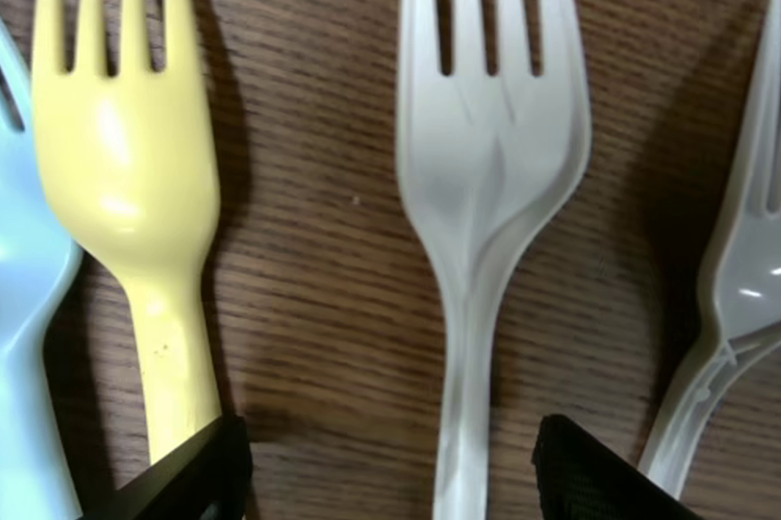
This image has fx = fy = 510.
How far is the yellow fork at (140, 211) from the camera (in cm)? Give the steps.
Physical size: about 2.4 cm
Edge pixels: (63, 223), (219, 200)
Size in pixels = sqrt((219 - 63)^2 + (223 - 200)^2) = 158 px
Depth = focal length * physical size / size in pixels = 510 * 2.4 / 158 = 7.7 cm
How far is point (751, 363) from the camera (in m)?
0.099
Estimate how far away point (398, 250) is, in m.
0.094
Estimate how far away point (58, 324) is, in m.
0.094
